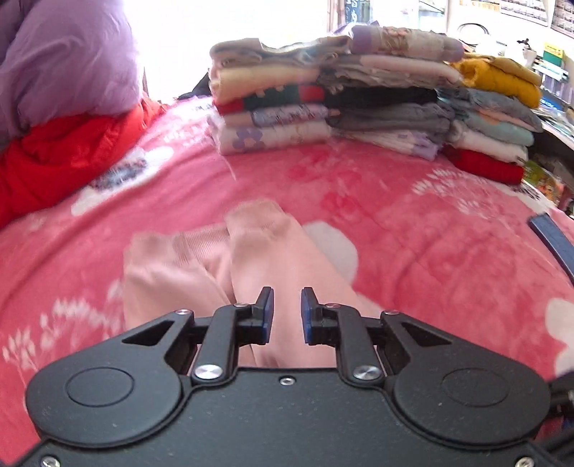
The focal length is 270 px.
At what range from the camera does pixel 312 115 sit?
441mm

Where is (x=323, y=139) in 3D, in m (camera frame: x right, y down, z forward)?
(0.065, -0.170, 0.474)

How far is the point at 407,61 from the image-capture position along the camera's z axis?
35.6 cm

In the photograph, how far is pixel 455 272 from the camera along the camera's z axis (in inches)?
10.00

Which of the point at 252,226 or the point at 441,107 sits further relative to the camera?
the point at 441,107

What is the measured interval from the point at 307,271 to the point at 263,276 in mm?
37

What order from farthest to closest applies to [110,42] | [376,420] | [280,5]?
[280,5], [110,42], [376,420]

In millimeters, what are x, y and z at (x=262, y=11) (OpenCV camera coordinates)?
(-205, -1747, 1586)

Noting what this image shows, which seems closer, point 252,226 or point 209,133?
point 252,226

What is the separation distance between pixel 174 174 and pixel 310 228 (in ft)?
0.782

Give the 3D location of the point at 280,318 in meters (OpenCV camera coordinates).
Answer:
(-0.006, 0.066, 0.195)

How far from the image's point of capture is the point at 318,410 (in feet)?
0.158

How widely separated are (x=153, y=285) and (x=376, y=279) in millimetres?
202

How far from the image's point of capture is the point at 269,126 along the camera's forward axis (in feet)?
1.425

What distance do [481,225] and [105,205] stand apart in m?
0.542

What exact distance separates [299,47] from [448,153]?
0.357m

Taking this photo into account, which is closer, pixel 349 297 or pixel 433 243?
pixel 349 297

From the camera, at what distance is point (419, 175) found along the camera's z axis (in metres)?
0.404

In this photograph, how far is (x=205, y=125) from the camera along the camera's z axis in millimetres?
589

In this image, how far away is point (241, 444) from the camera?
38mm

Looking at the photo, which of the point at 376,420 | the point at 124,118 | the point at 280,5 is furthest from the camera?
the point at 280,5

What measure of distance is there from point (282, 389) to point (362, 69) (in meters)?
0.470

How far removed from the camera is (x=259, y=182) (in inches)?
14.40
